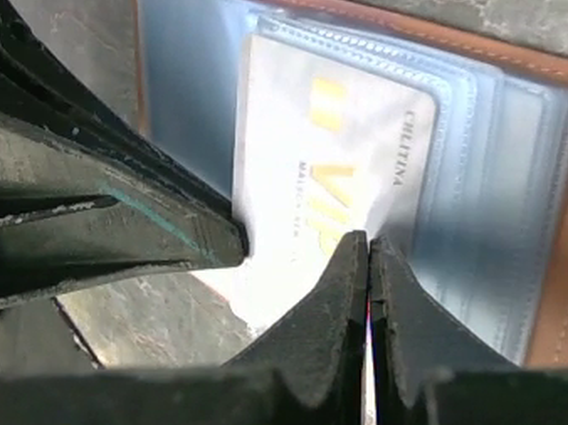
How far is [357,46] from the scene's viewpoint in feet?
0.471

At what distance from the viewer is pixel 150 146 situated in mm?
186

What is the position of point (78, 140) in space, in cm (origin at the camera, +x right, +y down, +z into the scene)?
(-5.0, -1.8, 17.0)

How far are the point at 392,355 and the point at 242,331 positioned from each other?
151mm

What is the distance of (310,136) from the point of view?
0.158 m

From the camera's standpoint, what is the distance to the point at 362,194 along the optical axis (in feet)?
0.500

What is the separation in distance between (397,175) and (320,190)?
0.024 meters

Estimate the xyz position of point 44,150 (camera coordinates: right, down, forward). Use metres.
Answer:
(-0.059, -0.016, 0.173)

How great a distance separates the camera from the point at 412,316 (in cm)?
9.5

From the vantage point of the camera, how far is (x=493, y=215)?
0.130m

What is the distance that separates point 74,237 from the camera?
0.187m

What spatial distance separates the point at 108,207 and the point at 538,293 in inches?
4.37

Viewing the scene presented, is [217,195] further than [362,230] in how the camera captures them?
Yes

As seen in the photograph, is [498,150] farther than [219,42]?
No

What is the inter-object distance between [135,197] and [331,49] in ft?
0.216

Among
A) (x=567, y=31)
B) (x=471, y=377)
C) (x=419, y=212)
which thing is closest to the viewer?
(x=471, y=377)

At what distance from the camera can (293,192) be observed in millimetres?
167

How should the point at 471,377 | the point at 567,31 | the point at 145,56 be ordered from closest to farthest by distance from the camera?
the point at 471,377 < the point at 567,31 < the point at 145,56

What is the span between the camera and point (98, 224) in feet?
0.602

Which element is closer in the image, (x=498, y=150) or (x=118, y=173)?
(x=498, y=150)

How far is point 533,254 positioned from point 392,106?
0.043 m

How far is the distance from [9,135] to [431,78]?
0.105m

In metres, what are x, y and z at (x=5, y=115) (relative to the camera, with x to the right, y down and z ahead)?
(-0.064, -0.023, 0.162)
